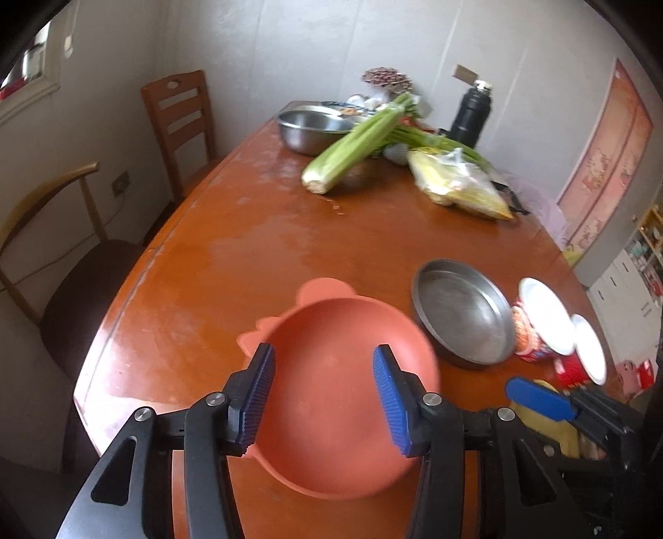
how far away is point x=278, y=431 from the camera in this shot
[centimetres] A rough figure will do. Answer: 15 centimetres
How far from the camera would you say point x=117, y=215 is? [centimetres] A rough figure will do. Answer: 79 centimetres
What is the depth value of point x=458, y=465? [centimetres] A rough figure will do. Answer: 5 centimetres
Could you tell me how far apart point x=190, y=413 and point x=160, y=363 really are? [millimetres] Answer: 138 millimetres
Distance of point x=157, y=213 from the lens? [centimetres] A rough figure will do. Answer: 108 centimetres
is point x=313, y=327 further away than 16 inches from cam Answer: No
